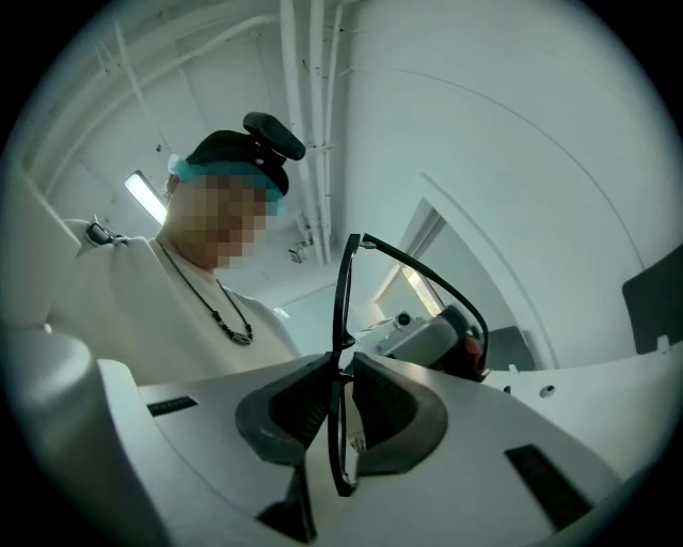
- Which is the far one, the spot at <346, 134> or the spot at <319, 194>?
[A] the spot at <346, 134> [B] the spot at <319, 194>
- [B]
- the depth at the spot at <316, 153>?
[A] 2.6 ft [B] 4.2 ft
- [B]
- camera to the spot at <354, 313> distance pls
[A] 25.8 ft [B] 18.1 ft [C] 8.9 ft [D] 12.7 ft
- [C]
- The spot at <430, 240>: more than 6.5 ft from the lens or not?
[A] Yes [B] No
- [B]
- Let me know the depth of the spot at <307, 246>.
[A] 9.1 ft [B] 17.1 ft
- [A]
